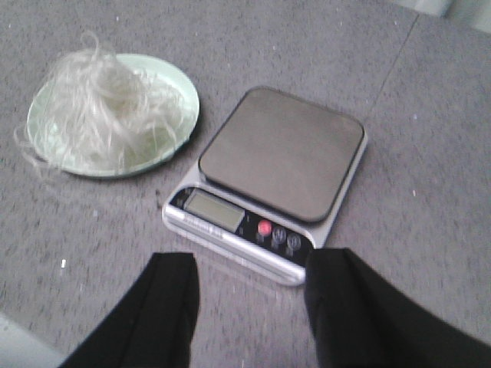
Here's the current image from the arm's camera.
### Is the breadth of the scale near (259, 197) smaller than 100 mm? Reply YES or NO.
NO

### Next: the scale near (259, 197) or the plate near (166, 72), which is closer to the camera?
Looking at the scale near (259, 197) and the plate near (166, 72), what sits nearer the lens is the scale.

